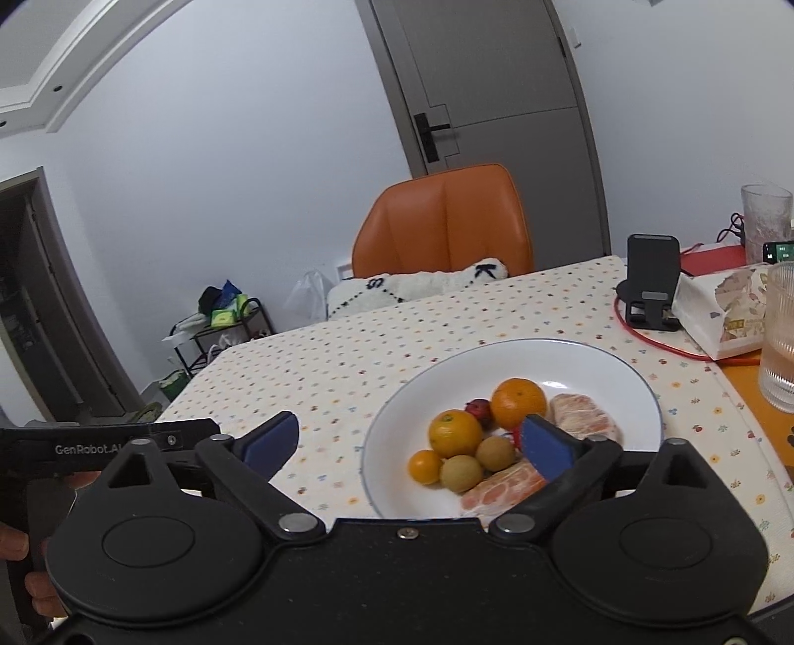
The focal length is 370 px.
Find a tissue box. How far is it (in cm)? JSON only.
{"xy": [720, 310], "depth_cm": 22.7}
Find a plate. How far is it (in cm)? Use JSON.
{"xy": [621, 367], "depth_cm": 24.5}
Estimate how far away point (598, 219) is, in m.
1.61
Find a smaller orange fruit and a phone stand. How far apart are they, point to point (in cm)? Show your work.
Smaller orange fruit: at (426, 467), depth ≈ 24.3 cm
Phone stand: at (651, 281), depth ≈ 33.9 cm
Offset in the image plane ≈ 29.2 cm
Depth offset = 33.9 - 24.3 = 9.6 cm
Distance = √(offset in the image plane² + depth offset²) = √(29.2² + 9.6²) = 30.7 cm
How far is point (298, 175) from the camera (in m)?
1.67
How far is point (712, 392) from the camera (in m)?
0.22
